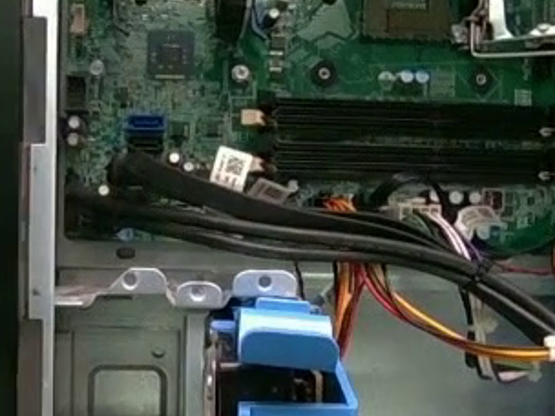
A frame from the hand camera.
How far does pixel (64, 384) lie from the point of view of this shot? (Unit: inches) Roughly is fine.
13
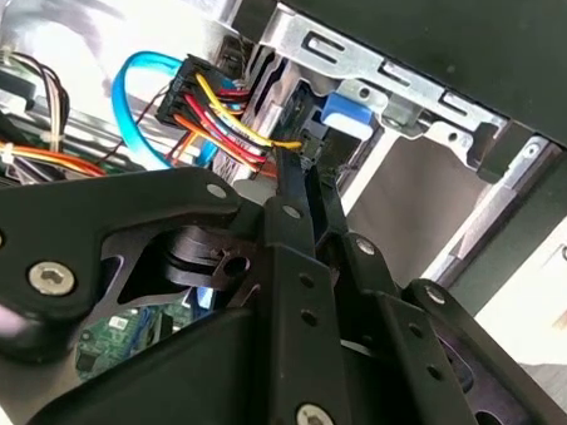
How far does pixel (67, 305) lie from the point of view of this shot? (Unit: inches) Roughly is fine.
3
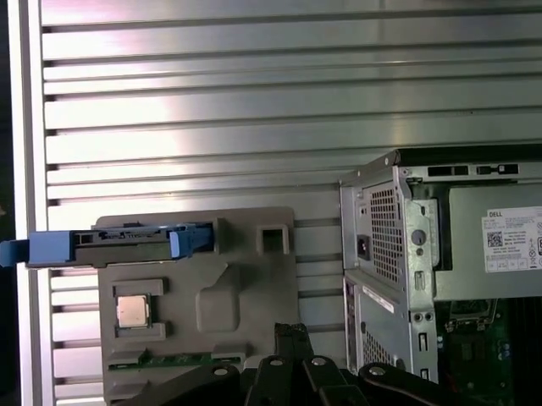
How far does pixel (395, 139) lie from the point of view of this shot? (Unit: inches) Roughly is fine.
15
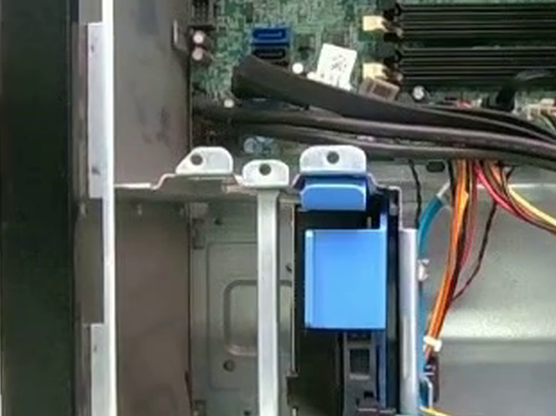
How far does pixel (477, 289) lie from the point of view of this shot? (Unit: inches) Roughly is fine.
13
